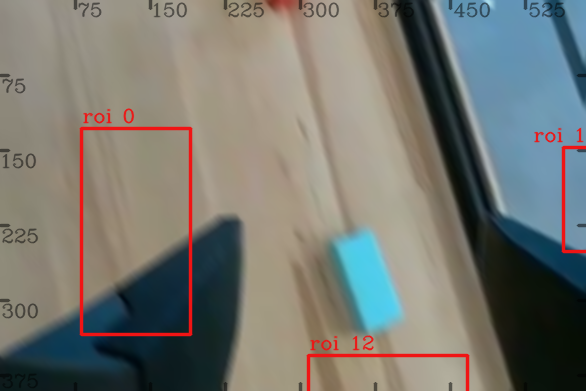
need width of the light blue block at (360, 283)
3.2 cm
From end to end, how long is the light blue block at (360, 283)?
6.0 cm
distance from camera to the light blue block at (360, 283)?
36.2 cm
